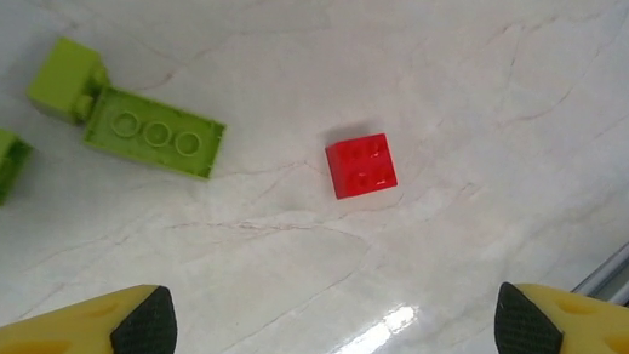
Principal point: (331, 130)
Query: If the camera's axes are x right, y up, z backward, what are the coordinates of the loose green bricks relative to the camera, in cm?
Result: (-9.0, -0.1, -24.1)
